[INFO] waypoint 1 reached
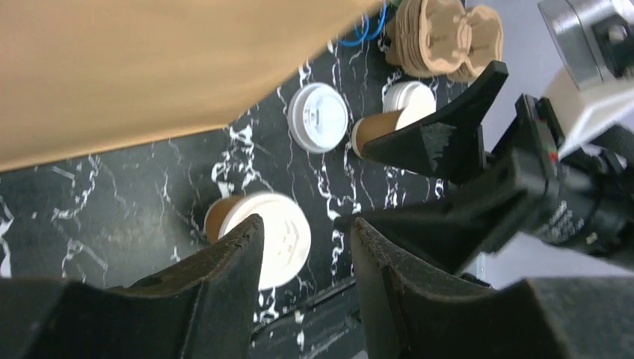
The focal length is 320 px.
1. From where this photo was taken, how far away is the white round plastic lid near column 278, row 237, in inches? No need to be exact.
12
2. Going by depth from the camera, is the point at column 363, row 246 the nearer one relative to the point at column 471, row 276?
yes
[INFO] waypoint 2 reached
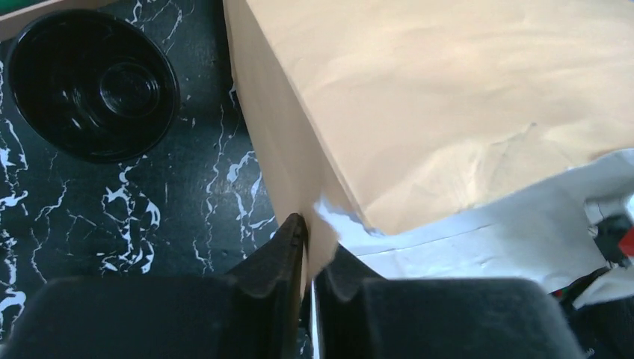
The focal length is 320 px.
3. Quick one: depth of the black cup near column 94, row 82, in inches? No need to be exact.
10
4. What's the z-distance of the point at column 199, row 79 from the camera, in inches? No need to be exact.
12
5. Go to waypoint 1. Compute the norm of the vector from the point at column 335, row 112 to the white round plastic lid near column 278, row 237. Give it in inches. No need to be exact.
8
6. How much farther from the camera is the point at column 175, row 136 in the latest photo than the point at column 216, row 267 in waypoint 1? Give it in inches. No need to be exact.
9
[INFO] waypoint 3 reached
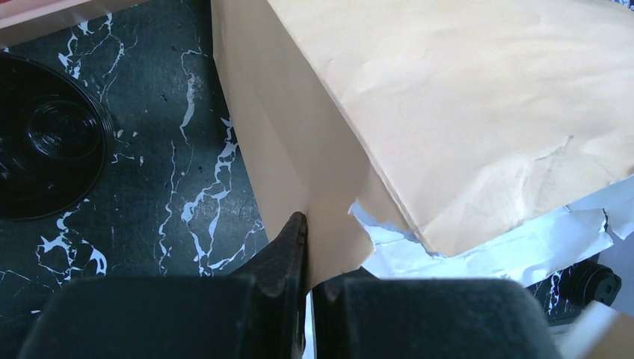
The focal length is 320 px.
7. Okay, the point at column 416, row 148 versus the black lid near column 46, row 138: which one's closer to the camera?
point at column 416, row 148
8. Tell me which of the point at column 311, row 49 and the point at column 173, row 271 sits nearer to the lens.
point at column 311, row 49
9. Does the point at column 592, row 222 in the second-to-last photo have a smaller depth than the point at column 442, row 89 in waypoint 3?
no
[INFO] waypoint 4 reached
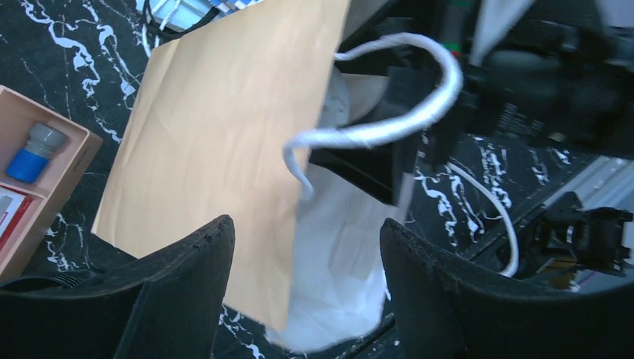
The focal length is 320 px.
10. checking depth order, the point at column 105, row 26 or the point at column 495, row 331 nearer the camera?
point at column 495, row 331
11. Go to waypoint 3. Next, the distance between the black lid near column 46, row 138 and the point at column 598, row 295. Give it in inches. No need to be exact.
32
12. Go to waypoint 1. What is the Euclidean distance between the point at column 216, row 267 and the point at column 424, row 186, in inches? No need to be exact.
22
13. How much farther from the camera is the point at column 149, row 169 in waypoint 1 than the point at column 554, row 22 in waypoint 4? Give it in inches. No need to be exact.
7
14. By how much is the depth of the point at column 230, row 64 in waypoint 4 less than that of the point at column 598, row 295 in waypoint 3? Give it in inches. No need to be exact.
13
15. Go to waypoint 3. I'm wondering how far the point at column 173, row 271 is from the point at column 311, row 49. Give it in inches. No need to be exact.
11
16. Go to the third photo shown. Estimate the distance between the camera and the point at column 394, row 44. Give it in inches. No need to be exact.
5
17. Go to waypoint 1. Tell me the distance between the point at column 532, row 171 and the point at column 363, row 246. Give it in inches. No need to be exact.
4
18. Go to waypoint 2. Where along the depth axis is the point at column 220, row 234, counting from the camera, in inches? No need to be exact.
14
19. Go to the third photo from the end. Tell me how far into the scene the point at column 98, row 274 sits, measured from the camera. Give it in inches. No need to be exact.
13
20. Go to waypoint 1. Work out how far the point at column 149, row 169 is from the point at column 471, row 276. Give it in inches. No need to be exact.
27
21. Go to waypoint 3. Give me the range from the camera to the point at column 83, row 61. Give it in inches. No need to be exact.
10
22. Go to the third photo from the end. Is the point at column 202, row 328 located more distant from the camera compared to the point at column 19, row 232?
no
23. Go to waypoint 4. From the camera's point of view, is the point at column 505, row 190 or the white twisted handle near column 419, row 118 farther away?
point at column 505, row 190
